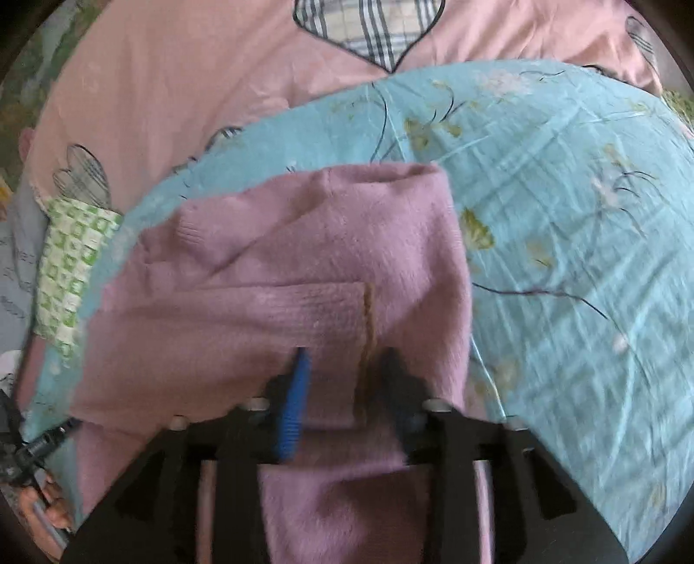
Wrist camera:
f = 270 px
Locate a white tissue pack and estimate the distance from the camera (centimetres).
This image doesn't seem to have a white tissue pack in it.
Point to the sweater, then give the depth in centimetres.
(325, 217), 15.2 centimeters
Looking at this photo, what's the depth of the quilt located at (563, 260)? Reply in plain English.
From the lens, the quilt located at (563, 260) is about 11.5 centimeters away.
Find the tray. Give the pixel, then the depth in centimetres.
This photo doesn't show any tray.
